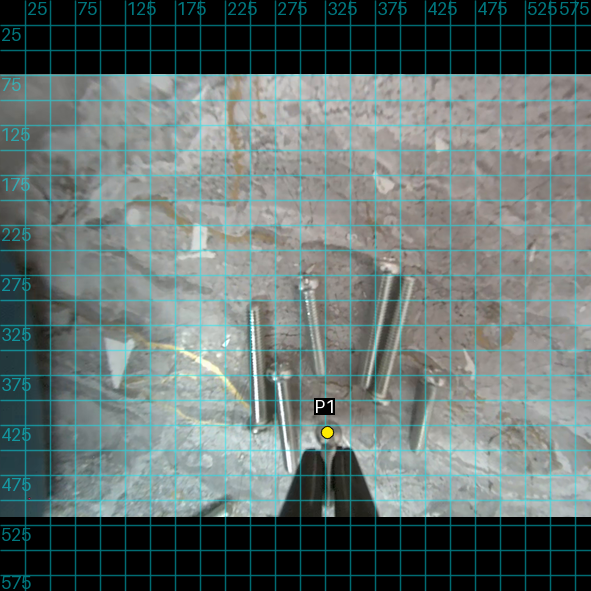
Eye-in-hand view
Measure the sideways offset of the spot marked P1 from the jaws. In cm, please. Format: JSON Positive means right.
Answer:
{"right_cm": -0.3}
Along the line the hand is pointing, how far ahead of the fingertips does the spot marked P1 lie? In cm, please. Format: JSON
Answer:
{"result_cm": 1.7}
